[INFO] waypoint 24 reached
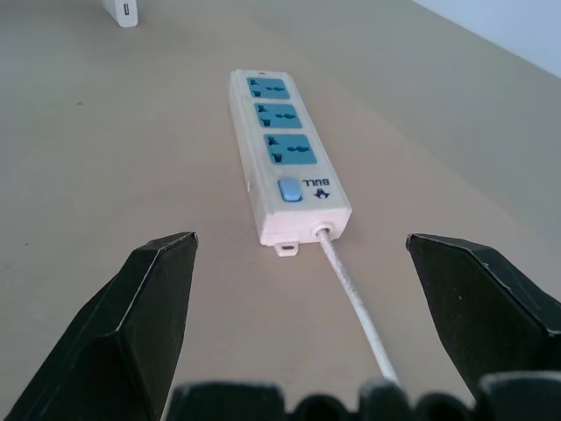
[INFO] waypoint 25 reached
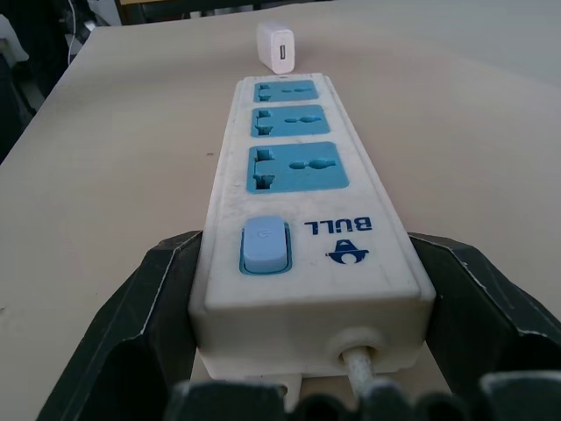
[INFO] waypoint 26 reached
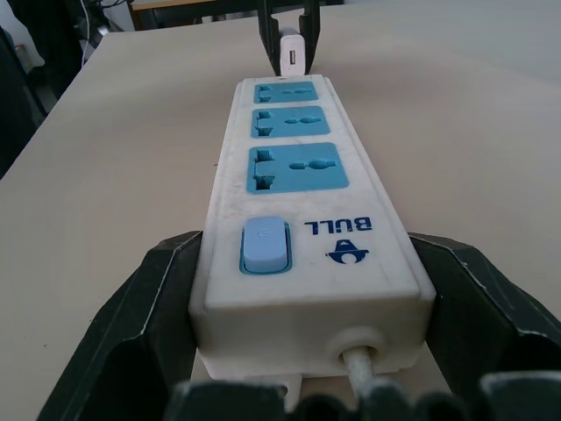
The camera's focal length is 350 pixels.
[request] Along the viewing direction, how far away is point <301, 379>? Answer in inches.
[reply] I'd estimate 4 inches.
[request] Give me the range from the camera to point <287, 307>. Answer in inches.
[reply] The depth is 3 inches.
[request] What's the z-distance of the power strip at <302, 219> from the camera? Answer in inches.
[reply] Approximately 4 inches.
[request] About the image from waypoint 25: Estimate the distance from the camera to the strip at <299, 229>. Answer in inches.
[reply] The strip at <299, 229> sits about 4 inches away.
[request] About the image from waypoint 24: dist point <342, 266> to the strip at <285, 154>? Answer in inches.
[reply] Estimated: 3 inches.
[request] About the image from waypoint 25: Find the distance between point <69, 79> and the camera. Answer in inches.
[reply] About 13 inches.
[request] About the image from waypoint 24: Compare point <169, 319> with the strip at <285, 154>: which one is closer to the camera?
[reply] Looks like point <169, 319>.
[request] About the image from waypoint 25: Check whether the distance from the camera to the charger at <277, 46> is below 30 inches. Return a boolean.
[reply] true
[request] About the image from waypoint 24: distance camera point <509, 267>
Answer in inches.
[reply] I'd say 3 inches.
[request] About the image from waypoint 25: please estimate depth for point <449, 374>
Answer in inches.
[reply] Somewhere near 3 inches.
